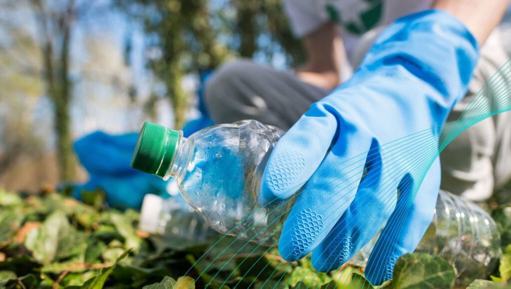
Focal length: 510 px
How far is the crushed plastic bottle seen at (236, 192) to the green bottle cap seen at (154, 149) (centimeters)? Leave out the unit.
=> 6
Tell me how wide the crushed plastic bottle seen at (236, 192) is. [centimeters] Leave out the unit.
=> 7
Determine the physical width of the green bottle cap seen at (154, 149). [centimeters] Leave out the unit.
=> 3
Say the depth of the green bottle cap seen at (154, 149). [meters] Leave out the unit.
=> 0.27
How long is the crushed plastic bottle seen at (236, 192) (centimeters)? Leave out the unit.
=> 22
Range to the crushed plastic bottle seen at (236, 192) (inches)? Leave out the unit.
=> 12
